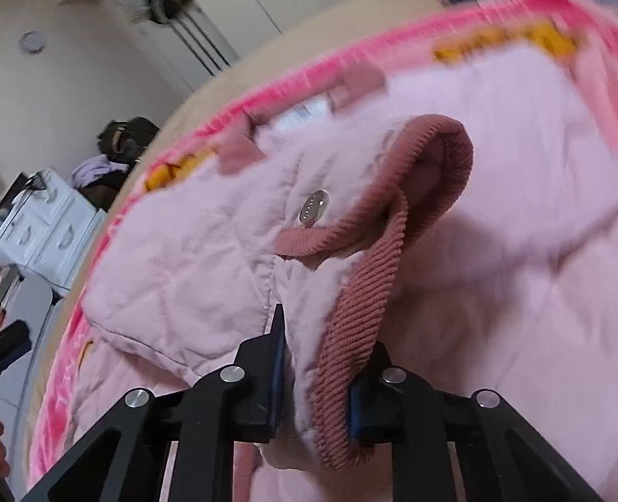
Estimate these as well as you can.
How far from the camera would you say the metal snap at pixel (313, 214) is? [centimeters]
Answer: It's 10.6 cm away.
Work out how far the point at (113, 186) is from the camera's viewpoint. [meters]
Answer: Roughly 1.456 m.
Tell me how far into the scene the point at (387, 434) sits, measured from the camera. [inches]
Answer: 2.6 in, roughly.
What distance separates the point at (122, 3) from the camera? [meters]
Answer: 1.950 m, roughly.
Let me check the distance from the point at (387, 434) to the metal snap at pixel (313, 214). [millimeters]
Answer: Roughly 73 mm.
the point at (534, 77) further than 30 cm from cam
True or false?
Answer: False.
